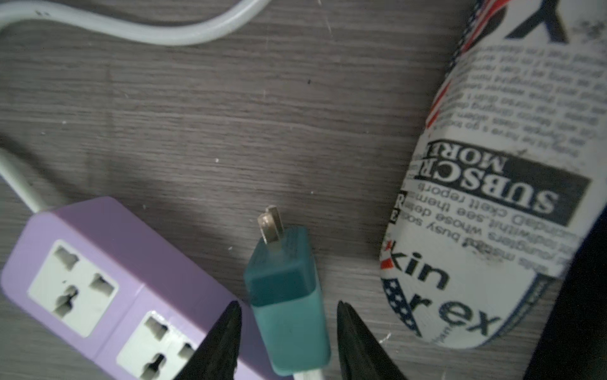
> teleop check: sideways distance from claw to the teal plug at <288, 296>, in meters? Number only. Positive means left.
+0.002
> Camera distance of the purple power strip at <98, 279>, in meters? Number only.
0.094
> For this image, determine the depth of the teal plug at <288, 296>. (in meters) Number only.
0.077
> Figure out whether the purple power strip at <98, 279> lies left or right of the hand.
left
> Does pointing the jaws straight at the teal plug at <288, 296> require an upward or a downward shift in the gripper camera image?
up
